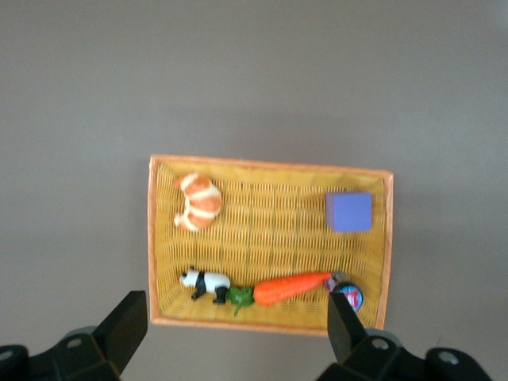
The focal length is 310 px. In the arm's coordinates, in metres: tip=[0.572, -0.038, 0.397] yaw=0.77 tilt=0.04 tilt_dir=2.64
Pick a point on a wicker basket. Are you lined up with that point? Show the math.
Wicker basket: pixel (268, 233)
Where the gripper would land: (253, 216)
Offset right in the picture ≈ 0.026 m
Offset up in the picture ≈ -0.032 m
Picture right, in the arm's axes = (cos(yaw), sin(yaw)) = (cos(0.77), sin(0.77)) = (0.718, 0.696)
Picture up, in the arm's axes = (-sin(yaw), cos(yaw)) = (-0.696, 0.718)
Move = offset right × picture right + offset up × picture up = 0.026 × (0.718, 0.696) + (-0.032) × (-0.696, 0.718) = (0.041, -0.005) m
Goal = tip + move = (0.572, -0.038) + (0.041, -0.005) = (0.613, -0.043) m
Length of the move = √(0.041² + (-0.005)²) = 0.041 m
Lined up (within 0.02 m)? 0.041 ≥ 0.02, so no
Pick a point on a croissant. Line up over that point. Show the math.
Croissant: pixel (203, 198)
Where the gripper would land: (253, 216)
Offset right in the picture ≈ -0.081 m
Offset up in the picture ≈ 0.037 m
Picture right, in the arm's axes = (cos(yaw), sin(yaw)) = (cos(0.77), sin(0.77)) = (0.718, 0.696)
Picture up, in the arm's axes = (-sin(yaw), cos(yaw)) = (-0.696, 0.718)
Move = offset right × picture right + offset up × picture up = -0.081 × (0.718, 0.696) + 0.037 × (-0.696, 0.718) = (-0.084, -0.030) m
Goal = tip + move = (0.572, -0.038) + (-0.084, -0.030) = (0.488, -0.068) m
Length of the move = √((-0.084)² + (-0.030)²) = 0.089 m
Already lined up (within 0.02 m)? 0.089 ≥ 0.02, so no
